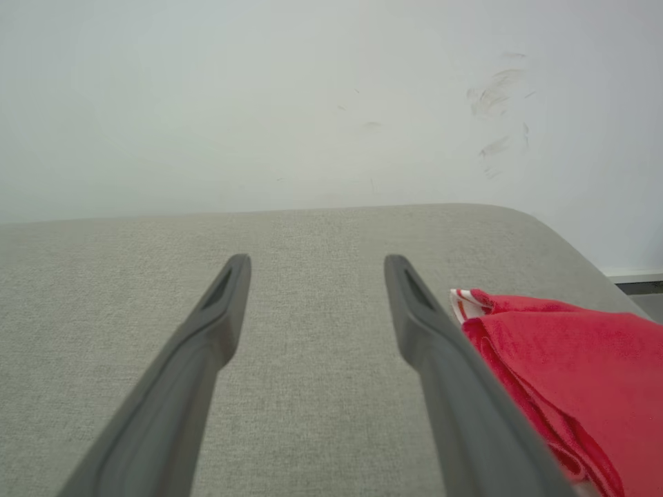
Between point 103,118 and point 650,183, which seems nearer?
point 103,118

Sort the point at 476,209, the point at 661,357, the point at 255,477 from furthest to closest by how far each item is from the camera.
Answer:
the point at 476,209 → the point at 661,357 → the point at 255,477

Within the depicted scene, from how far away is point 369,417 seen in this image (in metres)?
0.215

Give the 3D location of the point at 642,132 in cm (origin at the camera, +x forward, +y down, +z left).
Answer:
(58.6, -20.0, -53.9)

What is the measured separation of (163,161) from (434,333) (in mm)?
602

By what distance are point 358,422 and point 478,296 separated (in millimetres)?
129

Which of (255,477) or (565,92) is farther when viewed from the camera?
(565,92)

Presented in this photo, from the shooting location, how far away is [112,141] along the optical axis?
0.540 metres

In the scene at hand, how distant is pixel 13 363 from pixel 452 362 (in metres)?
0.319

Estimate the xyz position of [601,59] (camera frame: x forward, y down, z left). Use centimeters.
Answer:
(51.8, -29.3, -41.8)

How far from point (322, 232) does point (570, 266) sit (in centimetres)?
26.8

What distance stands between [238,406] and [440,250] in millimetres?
254

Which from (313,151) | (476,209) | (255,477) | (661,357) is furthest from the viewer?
(313,151)

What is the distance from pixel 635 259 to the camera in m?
0.748

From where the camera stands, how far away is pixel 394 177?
0.609m

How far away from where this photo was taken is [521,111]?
21.95 inches

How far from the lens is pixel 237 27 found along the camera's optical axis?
470 millimetres

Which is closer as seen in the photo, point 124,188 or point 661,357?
point 661,357

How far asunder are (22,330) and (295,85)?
459 millimetres

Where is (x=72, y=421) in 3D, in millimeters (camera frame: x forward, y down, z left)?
(203, 111, 166)

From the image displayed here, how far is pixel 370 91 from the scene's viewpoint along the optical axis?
20.82 inches

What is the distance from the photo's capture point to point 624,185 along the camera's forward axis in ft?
2.108

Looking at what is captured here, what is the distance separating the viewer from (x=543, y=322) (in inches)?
9.58
